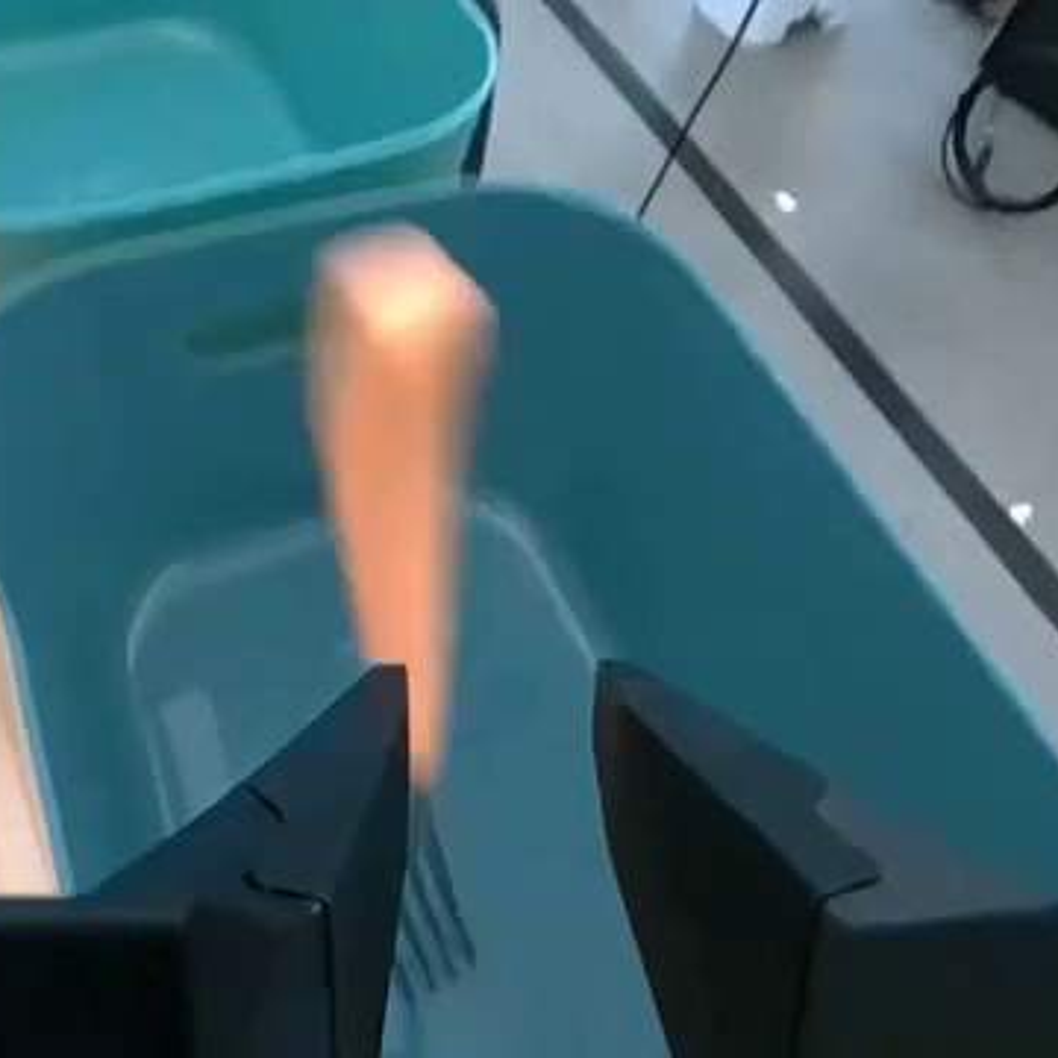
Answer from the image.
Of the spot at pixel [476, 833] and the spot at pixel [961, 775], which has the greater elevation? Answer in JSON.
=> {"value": "spot at pixel [961, 775]"}
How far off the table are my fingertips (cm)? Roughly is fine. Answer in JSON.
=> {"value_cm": 18}
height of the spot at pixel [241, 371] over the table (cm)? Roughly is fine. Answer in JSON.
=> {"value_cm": 7}
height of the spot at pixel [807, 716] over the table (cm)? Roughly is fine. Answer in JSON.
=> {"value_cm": 6}
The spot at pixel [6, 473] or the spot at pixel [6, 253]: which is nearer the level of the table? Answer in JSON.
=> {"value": "spot at pixel [6, 473]"}
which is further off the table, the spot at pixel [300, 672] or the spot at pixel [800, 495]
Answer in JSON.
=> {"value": "spot at pixel [800, 495]"}
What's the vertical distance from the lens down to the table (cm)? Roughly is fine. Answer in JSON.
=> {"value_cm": 28}
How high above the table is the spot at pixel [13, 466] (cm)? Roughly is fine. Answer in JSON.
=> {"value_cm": 8}
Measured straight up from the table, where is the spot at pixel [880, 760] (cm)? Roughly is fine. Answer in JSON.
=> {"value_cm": 8}
